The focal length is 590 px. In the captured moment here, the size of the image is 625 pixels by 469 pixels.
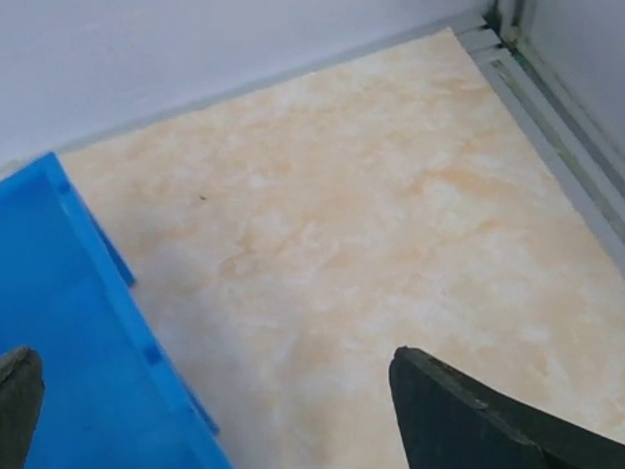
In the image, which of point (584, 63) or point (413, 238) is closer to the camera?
point (413, 238)

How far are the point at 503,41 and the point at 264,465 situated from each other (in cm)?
42.5

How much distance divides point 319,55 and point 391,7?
75 millimetres

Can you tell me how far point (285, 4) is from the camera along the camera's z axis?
52.3 cm

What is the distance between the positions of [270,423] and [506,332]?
0.16 m

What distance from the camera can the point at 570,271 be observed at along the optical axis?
15.70 inches

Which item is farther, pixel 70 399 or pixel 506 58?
pixel 506 58

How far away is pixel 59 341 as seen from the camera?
1.334 feet

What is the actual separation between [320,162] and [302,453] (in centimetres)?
23.0

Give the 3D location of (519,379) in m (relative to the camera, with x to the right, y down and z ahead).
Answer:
(0.120, 0.086, 0.361)

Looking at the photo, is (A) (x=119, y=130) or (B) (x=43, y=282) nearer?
(B) (x=43, y=282)

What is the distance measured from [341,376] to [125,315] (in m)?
0.15

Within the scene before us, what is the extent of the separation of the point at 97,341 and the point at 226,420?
11.5 cm

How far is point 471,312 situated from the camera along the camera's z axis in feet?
1.28

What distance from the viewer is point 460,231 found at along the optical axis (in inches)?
16.78

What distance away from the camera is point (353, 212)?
447 millimetres

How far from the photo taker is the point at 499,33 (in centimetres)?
57.2

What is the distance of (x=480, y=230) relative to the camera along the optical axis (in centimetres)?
42.5

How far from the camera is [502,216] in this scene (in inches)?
16.90

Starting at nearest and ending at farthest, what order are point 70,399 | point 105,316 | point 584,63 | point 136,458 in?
point 136,458, point 70,399, point 105,316, point 584,63

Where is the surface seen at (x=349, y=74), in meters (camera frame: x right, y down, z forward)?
(0.030, -0.139, 0.535)

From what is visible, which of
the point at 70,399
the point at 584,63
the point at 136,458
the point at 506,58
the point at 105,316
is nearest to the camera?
the point at 136,458

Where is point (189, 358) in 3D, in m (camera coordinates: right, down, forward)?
(-0.084, 0.085, 0.392)
